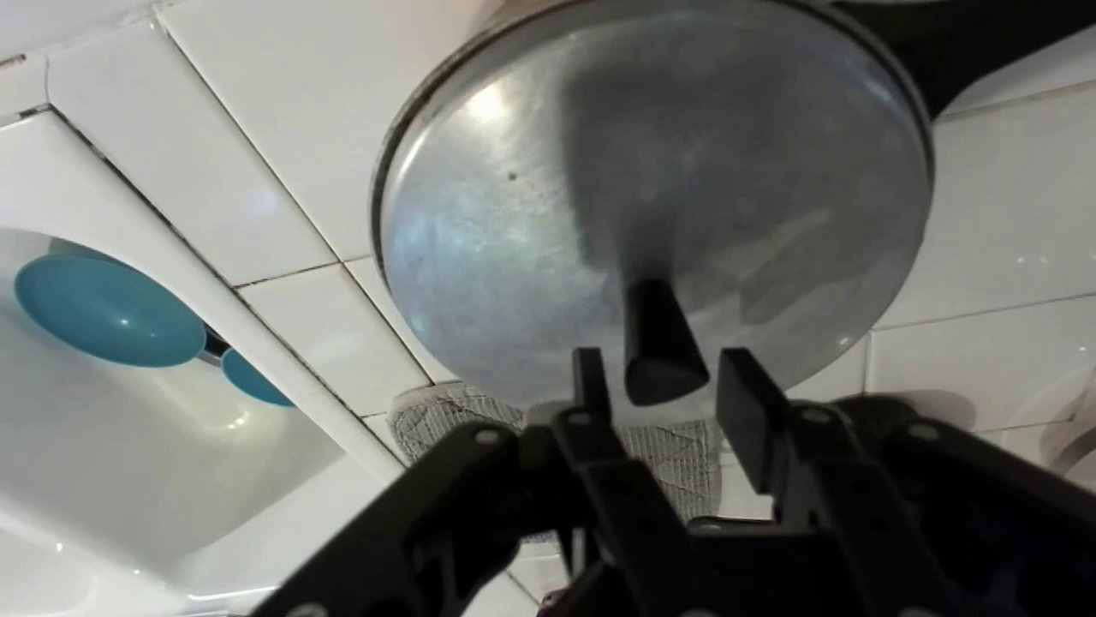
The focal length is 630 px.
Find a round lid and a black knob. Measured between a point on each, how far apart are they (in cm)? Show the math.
Round lid: at (504, 240), depth ≈ 18.4 cm
Black knob: at (660, 343), depth ≈ 17.3 cm
Offset across the image ≈ 5.3 cm
Depth offset = 18.4 - 17.3 = 1.1 cm
Distance = sqrt(offset across the image^2 + depth offset^2) = sqrt(5.3^2 + 1.1^2) = 5.4 cm
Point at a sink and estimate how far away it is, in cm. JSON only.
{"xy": [129, 453], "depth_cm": 63.7}
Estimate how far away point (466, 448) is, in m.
0.115
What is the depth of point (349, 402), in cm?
35.1
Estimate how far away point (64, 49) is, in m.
0.205
